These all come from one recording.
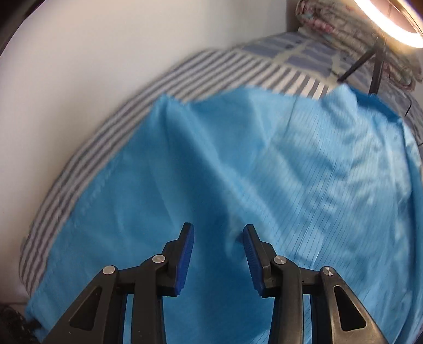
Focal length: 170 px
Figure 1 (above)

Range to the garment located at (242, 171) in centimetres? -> About 16.8 cm.
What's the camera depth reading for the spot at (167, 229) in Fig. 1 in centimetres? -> Its depth is about 14.6 cm.
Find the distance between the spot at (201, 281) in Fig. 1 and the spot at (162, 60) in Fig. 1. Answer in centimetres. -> Around 40.7 cm, point to point.
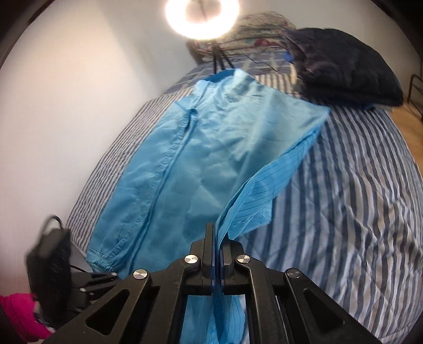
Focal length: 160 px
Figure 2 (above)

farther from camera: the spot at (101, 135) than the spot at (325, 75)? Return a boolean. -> True
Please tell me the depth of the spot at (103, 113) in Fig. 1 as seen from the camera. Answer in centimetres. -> Around 27.4 cm.
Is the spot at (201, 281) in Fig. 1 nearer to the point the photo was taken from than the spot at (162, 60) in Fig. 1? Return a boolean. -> True
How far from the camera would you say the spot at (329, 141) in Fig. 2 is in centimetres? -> Roughly 23.5 cm.
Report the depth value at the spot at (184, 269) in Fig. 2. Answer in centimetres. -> Close to 6.8 cm.
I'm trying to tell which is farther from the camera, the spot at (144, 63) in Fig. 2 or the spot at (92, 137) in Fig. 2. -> The spot at (144, 63) in Fig. 2 is the farther one.
